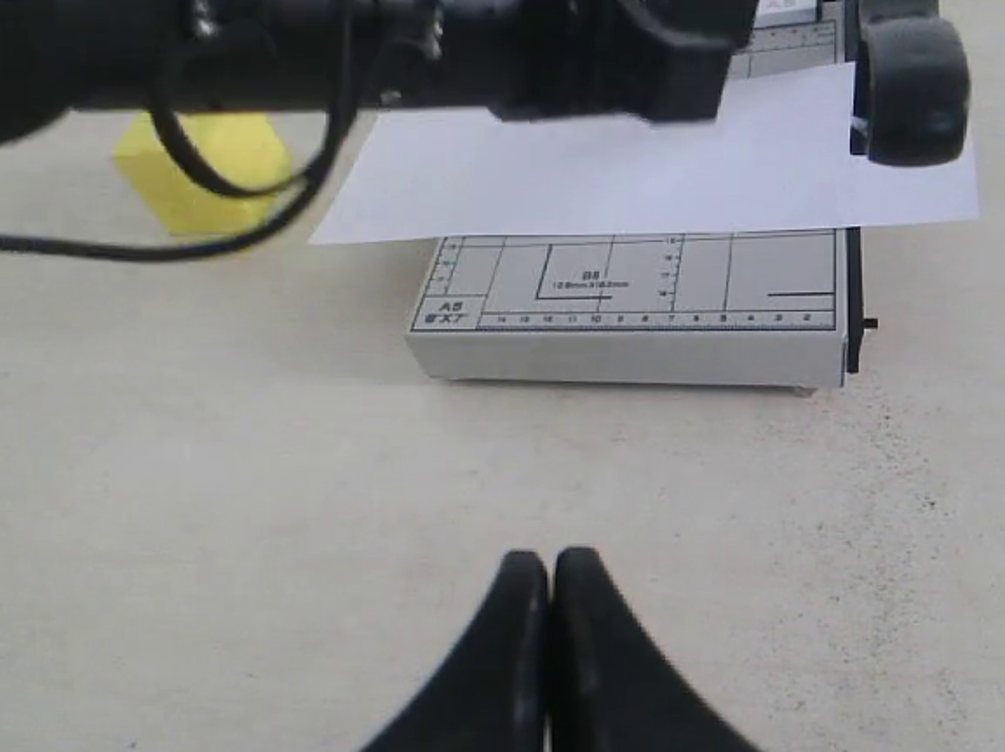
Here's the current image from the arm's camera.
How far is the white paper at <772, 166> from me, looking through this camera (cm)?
About 37 centimetres.
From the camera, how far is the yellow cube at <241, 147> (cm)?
That's 48 centimetres.
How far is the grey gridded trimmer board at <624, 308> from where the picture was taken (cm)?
The camera is 34 centimetres from the grey gridded trimmer board at <624, 308>.
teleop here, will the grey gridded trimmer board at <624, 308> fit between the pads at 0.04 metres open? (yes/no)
no
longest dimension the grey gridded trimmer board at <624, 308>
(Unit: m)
My estimate is 0.18 metres.
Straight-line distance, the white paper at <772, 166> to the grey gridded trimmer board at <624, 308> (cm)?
approx 10 centimetres
